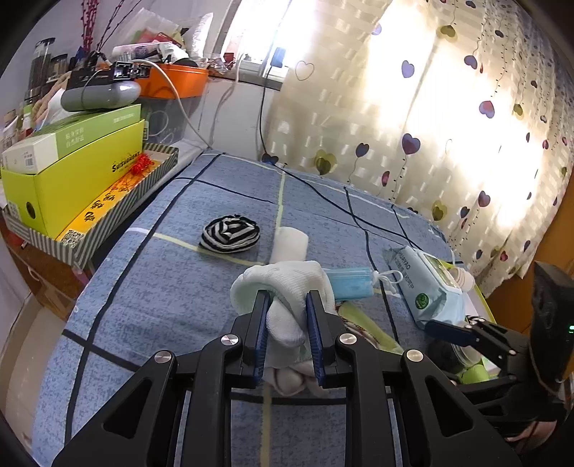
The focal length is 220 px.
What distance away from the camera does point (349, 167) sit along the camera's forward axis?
570mm

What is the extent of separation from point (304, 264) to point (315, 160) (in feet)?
1.60

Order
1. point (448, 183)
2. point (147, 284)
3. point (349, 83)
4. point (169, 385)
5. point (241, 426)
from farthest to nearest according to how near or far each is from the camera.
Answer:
point (448, 183), point (349, 83), point (147, 284), point (241, 426), point (169, 385)

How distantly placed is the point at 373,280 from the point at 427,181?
524mm

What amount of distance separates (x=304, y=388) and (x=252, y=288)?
0.10 m

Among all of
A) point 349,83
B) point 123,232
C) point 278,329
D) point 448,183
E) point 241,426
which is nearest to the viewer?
point 278,329

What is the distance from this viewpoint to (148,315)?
163mm

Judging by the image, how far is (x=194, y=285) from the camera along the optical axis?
0.21 metres

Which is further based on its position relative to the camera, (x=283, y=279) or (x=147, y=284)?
(x=147, y=284)

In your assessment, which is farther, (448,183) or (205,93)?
(448,183)

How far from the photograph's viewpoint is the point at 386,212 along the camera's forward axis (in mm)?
562

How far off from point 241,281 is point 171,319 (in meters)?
0.10

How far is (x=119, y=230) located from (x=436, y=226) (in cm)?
82.3

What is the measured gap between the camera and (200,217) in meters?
0.29

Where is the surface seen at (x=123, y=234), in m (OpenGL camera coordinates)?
(-0.226, 0.010, -0.248)

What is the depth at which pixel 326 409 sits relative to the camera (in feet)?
0.51

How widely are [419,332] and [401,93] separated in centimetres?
56.4

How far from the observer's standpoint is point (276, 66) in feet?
1.50

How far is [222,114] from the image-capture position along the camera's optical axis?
533mm

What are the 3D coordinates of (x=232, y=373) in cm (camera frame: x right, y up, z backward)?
(-1.8, -4.6, -6.5)

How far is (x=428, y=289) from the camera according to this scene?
0.27 metres

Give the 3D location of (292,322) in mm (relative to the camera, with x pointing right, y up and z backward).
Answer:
(4, -42, -108)

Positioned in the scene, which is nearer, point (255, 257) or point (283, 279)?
point (283, 279)
